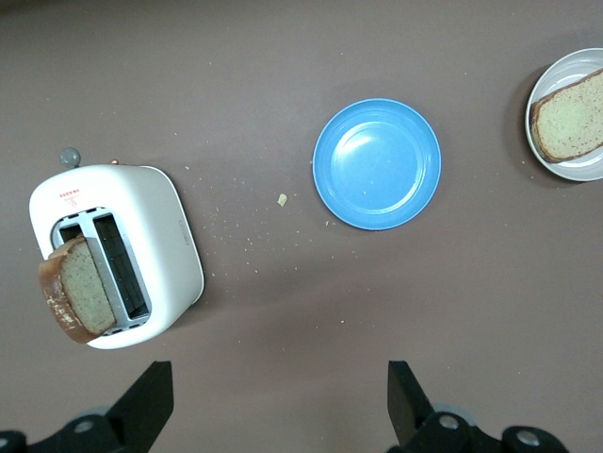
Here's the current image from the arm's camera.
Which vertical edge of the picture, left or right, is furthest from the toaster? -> Right.
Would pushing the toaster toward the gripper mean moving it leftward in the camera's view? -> No.
